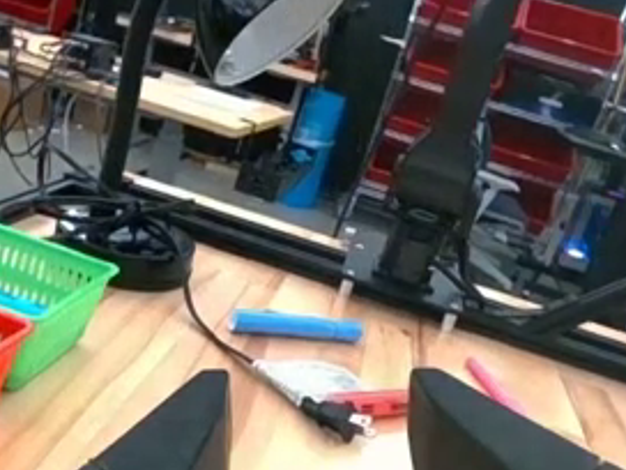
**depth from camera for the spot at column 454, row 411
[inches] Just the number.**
3.5

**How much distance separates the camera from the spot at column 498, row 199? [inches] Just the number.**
164.3

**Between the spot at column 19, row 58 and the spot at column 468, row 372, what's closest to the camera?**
spot at column 468, row 372

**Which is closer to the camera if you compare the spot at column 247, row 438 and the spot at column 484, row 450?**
spot at column 484, row 450

